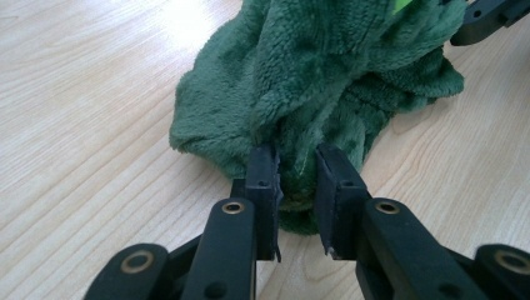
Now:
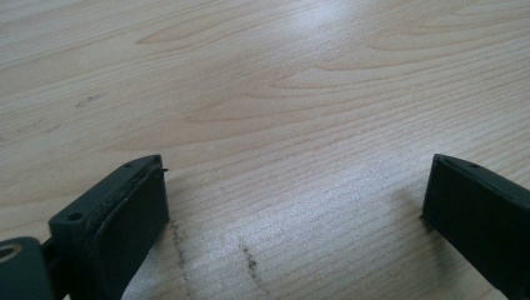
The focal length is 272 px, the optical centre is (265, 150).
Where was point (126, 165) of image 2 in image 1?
on the gripper
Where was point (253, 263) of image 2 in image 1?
out of view
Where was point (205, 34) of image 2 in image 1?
out of view
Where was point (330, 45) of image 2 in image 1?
out of view
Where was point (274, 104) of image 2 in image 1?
out of view
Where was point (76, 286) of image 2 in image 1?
on the gripper
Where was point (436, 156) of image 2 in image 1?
on the gripper
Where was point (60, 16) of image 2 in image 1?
out of view
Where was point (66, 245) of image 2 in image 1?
on the gripper
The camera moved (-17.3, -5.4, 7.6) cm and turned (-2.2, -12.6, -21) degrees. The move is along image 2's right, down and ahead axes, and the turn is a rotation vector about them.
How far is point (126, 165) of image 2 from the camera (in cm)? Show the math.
Match in image 1: it moves with the camera, so can't triangulate
Estimated depth ~ 7.7 cm
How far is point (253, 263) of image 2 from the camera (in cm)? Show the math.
Match in image 1: out of view, so can't triangulate
Estimated depth ~ 9.0 cm
